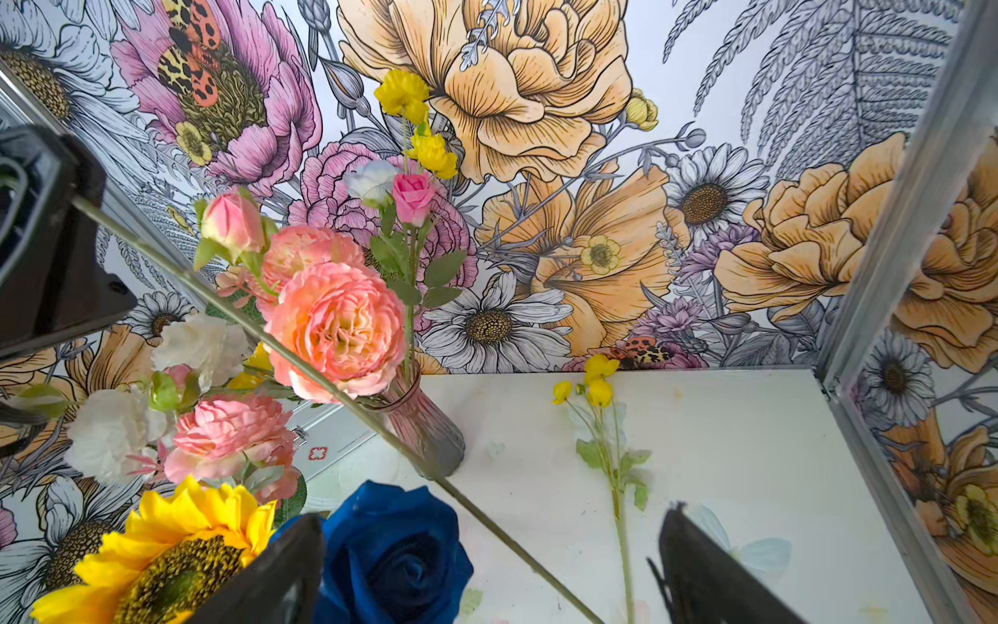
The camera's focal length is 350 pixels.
Looking at the gripper, is the small laid sunflower seen at <195, 536> off to its left or its right?
Looks like left.

Where does the green stem seen at <81, 202> sit, left or right, with respect to the gripper?
Should be left.

How far should I advance the hand so its fingertips are level with the small laid sunflower seen at <195, 536>? No need to be exact.
About 0.04 meters.

Along the gripper's pointing direction, would the green stem seen at <81, 202> lie beyond a 0.04 meters advance?
Yes.

